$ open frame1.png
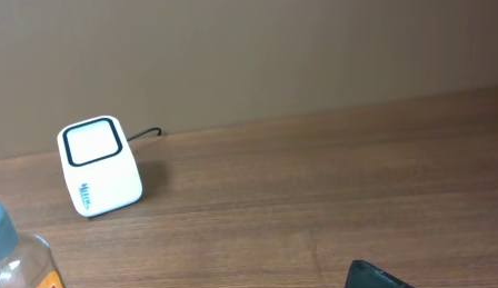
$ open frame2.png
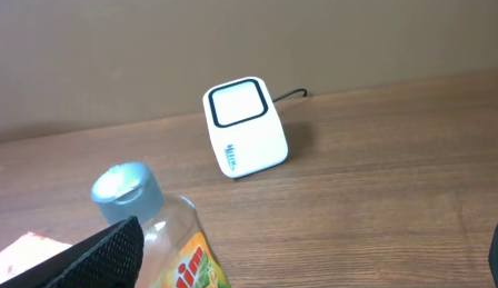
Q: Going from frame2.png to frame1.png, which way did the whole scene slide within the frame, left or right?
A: left
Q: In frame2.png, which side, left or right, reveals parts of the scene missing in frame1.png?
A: left
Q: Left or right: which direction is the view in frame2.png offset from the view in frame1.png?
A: left
